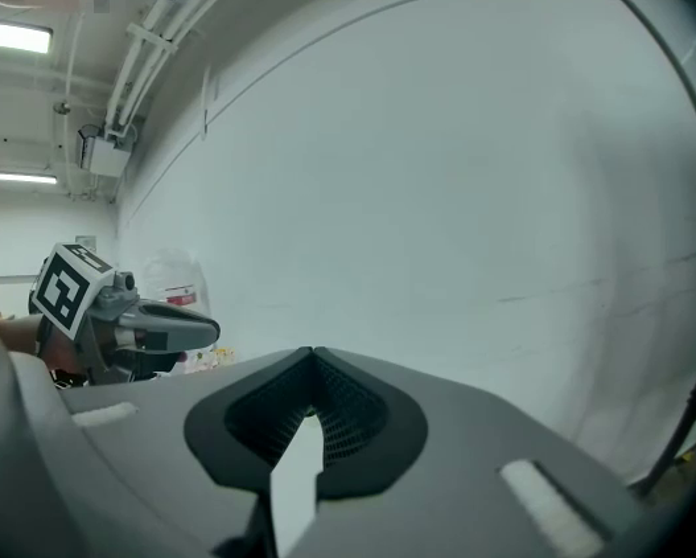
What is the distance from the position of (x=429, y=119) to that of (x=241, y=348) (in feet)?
3.736

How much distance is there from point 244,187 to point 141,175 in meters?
2.436

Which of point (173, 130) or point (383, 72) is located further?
point (173, 130)

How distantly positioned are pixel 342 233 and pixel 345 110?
1.335 ft

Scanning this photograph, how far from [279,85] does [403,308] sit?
0.994 meters

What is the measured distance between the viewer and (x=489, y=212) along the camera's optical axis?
423 millimetres

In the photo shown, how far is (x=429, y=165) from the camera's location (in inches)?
17.97

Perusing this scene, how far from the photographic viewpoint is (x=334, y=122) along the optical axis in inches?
20.86

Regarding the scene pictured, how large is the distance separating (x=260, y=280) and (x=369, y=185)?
1.757ft

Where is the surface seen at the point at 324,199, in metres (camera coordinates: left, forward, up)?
(0.071, 0.587, 0.249)

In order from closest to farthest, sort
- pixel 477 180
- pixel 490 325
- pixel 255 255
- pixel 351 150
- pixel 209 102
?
pixel 477 180
pixel 490 325
pixel 351 150
pixel 255 255
pixel 209 102

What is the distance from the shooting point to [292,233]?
2.137ft

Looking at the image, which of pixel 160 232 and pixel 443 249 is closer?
pixel 443 249

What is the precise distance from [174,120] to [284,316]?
203.3 centimetres

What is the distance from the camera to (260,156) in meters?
0.665

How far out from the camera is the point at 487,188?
16.27 inches

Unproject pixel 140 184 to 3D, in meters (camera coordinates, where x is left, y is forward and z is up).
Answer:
(2.576, 1.525, 1.121)

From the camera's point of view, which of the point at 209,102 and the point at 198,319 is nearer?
the point at 198,319

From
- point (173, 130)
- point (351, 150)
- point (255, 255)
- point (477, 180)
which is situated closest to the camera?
point (477, 180)

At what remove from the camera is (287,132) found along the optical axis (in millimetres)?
603

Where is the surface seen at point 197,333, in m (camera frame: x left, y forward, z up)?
(0.154, 0.173, -0.062)

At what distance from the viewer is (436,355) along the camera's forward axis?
20.48 inches

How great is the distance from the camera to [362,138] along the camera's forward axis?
0.508m
